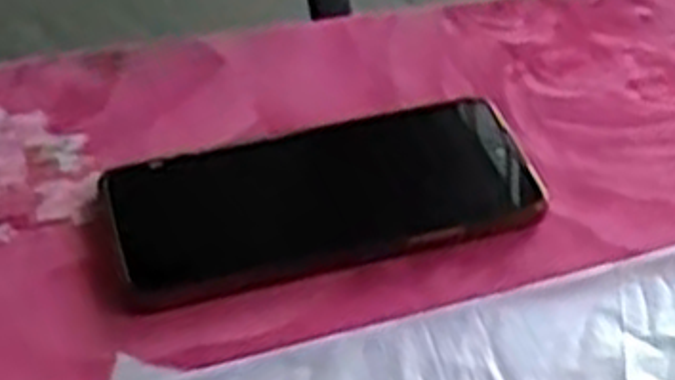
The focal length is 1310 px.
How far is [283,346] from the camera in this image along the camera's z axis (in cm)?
45.8

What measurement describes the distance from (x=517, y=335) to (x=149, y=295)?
131mm

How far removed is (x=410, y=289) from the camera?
0.475 metres

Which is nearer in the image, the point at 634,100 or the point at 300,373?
the point at 300,373

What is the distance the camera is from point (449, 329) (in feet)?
1.520

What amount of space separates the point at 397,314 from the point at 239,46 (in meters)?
0.163

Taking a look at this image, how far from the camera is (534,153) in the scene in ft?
1.721

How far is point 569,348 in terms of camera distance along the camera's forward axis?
17.91 inches

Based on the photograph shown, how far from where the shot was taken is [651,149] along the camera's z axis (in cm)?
52.9

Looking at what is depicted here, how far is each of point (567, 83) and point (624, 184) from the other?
0.216 ft

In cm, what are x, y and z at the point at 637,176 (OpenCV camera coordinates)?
(12.0, -0.5, 51.6)

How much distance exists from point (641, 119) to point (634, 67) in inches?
1.30

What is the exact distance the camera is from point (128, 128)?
530 mm

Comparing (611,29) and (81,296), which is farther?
(611,29)

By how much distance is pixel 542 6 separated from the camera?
0.606m

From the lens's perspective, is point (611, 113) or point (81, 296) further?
point (611, 113)

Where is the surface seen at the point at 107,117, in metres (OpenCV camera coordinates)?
(-0.091, -0.029, 0.538)

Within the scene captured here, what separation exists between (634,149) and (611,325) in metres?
0.097

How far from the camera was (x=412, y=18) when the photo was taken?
0.580m

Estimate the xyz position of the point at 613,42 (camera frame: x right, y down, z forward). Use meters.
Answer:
(0.124, -0.067, 0.580)

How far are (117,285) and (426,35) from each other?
0.179 meters
